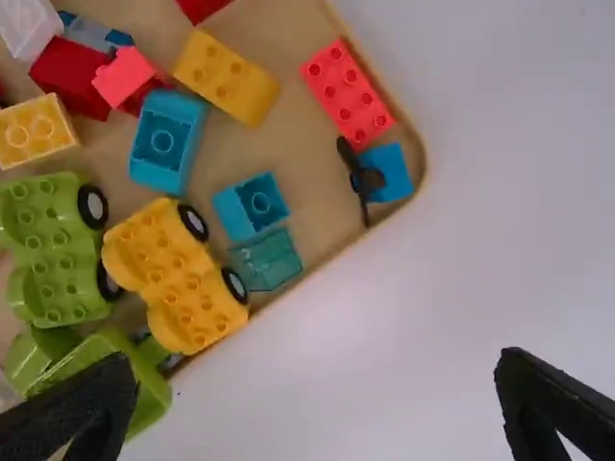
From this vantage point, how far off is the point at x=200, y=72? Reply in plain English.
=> The scene depth at the point at x=200, y=72 is 224mm.
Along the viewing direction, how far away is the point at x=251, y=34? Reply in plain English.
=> The distance between the lens and the point at x=251, y=34 is 239mm.
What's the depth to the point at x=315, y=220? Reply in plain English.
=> The distance from the camera to the point at x=315, y=220 is 255mm.
